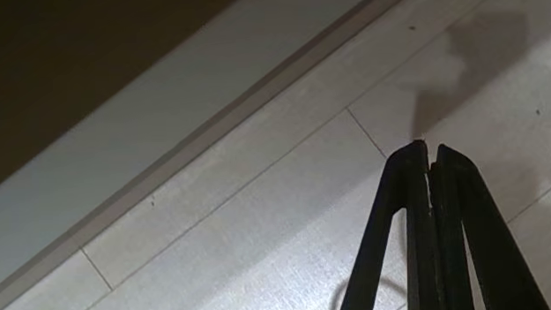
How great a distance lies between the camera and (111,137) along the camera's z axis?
1.838 feet

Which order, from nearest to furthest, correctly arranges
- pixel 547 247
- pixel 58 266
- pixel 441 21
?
pixel 547 247 → pixel 441 21 → pixel 58 266

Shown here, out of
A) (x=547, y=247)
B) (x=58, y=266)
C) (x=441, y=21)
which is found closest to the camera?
(x=547, y=247)

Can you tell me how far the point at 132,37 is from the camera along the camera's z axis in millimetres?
565

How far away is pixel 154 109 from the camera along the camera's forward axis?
55.5 cm

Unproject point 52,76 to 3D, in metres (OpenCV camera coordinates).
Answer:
(-0.200, -0.071, 0.575)

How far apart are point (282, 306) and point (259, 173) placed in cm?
13.8

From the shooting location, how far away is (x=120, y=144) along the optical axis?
558mm

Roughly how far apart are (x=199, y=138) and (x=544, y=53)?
0.36 m

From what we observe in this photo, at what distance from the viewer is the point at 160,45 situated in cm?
55.9

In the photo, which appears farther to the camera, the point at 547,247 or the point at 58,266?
the point at 58,266

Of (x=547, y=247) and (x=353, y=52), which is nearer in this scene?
(x=547, y=247)

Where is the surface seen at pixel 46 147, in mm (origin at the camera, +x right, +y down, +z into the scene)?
(-205, -6, 571)

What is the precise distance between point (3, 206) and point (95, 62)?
6.16 inches

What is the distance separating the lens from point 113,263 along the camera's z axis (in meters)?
0.63

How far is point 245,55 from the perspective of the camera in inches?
21.40

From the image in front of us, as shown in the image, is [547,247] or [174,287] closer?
[547,247]

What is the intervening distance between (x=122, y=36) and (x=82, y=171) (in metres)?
0.13

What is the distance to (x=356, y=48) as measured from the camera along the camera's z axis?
60.2 cm

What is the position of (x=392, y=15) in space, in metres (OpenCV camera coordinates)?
(0.124, -0.146, 0.598)

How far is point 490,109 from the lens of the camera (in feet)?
1.86

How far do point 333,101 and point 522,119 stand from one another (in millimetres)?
196

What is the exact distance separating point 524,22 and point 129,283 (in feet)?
1.61
